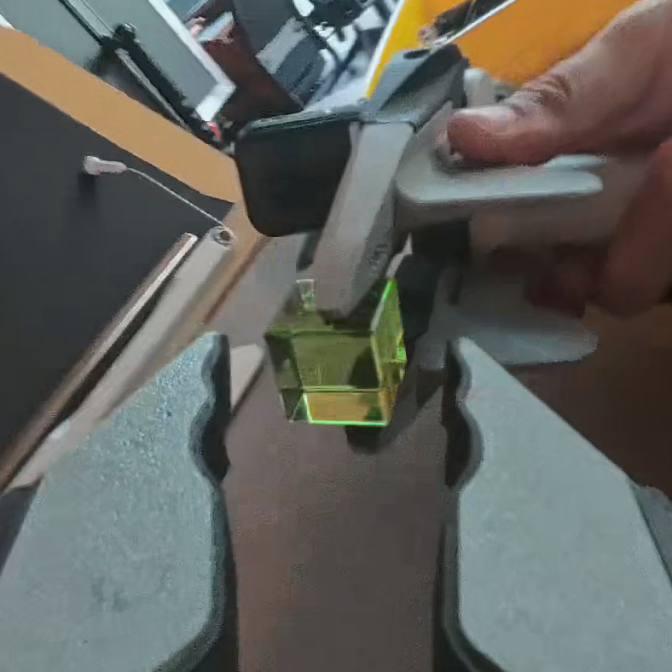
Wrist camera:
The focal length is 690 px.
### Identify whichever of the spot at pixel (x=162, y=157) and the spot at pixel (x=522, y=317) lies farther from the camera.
The farther one is the spot at pixel (x=162, y=157).

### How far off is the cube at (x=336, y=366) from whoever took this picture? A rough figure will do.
It's 14 cm away.

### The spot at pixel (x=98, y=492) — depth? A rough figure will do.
Roughly 9 cm.

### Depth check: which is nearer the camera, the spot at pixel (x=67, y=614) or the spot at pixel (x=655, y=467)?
The spot at pixel (x=67, y=614) is nearer.

